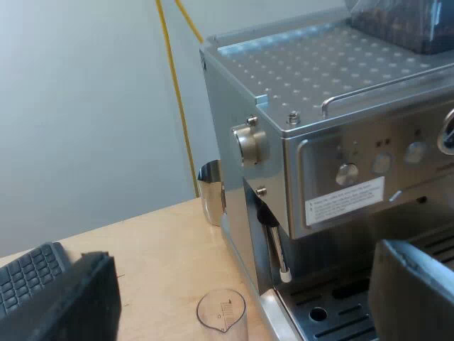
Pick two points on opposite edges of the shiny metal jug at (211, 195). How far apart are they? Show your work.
Actual size ~ 10.9 cm
Edges: (207, 162), (215, 225)
Apparent size = sqrt((215 - 207)**2 + (225 - 162)**2) = 64 px
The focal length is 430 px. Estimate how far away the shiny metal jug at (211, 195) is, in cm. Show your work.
Depth = focal length * actual size / apparent size = 430 * 10.9 / 64 = 73.2 cm
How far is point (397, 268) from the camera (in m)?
0.103
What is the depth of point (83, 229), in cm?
119.6
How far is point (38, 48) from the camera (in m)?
0.933
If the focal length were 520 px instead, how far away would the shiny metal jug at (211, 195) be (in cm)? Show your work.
Depth = focal length * actual size / apparent size = 520 * 10.9 / 64 = 88.6 cm
